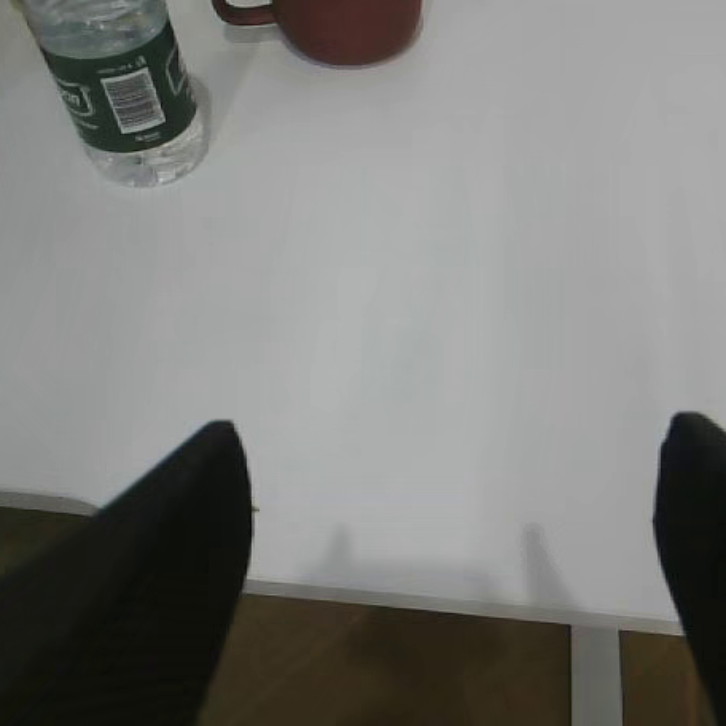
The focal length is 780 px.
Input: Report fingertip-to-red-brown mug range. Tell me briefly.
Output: 0.310 metres.
